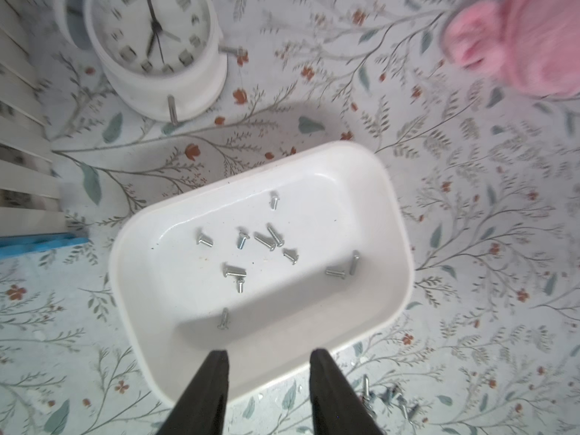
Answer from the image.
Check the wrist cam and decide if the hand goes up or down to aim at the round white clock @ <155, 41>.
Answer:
Up.
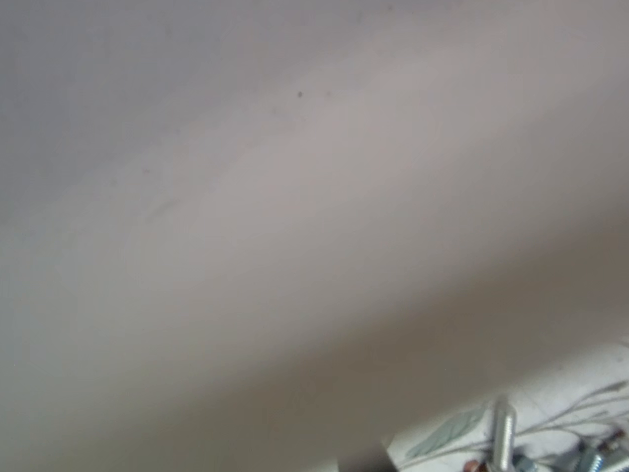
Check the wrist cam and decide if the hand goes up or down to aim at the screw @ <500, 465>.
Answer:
Down.
